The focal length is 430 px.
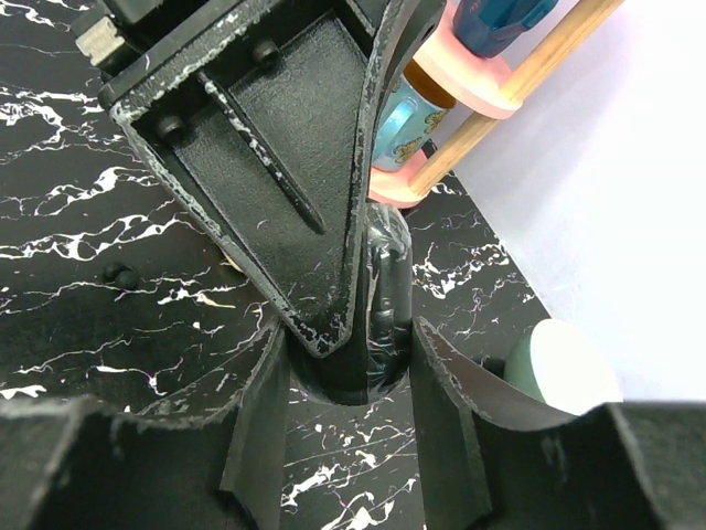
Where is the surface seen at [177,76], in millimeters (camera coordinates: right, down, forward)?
(-41, -44, 98)

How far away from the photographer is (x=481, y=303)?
58.9 cm

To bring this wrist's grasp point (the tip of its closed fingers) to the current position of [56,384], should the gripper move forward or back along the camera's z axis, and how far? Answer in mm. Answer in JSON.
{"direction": "forward", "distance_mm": 141}

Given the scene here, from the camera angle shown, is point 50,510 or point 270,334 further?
point 270,334

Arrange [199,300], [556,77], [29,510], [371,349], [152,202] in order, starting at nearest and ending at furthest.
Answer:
[29,510]
[371,349]
[199,300]
[152,202]
[556,77]

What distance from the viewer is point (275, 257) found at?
11.9 centimetres

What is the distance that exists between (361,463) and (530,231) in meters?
0.45

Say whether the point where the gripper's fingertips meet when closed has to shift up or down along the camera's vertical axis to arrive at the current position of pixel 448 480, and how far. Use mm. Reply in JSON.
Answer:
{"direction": "down", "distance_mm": 17}

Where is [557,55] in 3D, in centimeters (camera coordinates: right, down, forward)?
(20.0, -21.3, 42.7)

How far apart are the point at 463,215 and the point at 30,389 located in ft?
1.89

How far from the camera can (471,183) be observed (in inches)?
28.23

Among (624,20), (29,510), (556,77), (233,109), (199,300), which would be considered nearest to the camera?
(29,510)

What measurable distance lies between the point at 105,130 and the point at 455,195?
0.49m

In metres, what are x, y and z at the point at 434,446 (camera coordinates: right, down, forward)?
(0.016, 0.037, 0.090)

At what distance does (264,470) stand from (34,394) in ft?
0.91

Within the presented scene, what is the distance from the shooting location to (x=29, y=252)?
322mm

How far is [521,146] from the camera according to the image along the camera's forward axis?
644 millimetres

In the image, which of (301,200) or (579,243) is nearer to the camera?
(301,200)

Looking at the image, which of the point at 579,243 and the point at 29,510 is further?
the point at 579,243

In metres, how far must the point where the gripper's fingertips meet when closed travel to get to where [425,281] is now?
0.41

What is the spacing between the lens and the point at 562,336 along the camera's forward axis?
528 millimetres

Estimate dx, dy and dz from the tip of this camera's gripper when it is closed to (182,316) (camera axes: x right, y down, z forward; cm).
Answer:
(-14.4, 2.0, 21.1)

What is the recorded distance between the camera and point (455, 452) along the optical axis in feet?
0.22

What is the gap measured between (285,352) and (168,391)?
260 mm

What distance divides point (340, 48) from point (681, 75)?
1.853ft

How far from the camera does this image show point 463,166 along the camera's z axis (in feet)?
2.36

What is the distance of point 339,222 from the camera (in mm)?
118
